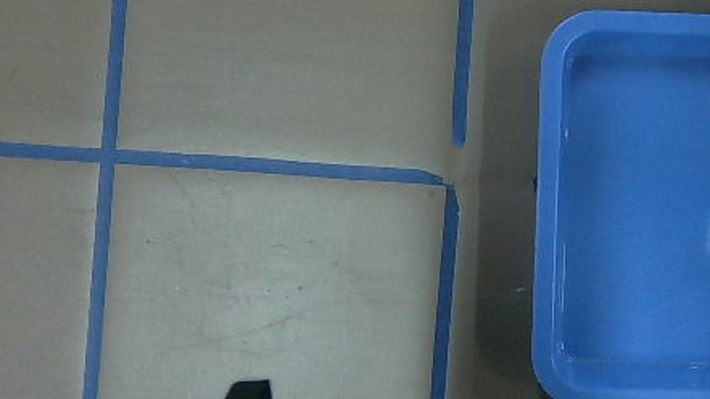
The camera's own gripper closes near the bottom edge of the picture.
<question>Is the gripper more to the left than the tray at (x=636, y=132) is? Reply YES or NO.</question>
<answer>YES</answer>
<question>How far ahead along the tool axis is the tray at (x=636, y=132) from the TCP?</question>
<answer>Approximately 373 mm</answer>
